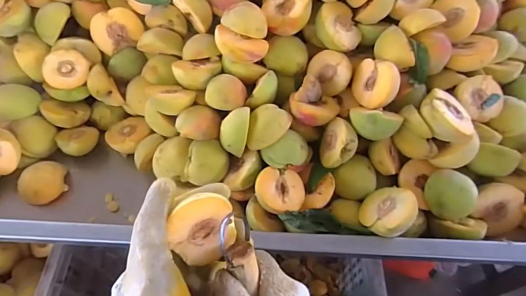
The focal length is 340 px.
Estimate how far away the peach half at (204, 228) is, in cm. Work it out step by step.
Edges: (201, 192), (201, 265)
True size ≈ 6.1 cm
Size in the image = 265 - 192 = 73 px
Depth = focal length × true size / size in the image = 340 × 6.1 / 73 = 28.4 cm
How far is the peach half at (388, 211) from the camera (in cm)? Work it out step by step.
Edges: (358, 212), (418, 211)
True size ≈ 6.8 cm
Size in the image = √((418 - 358)² + (212 - 211)²) = 60 px
Depth = focal length × true size / size in the image = 340 × 6.8 / 60 = 38.5 cm
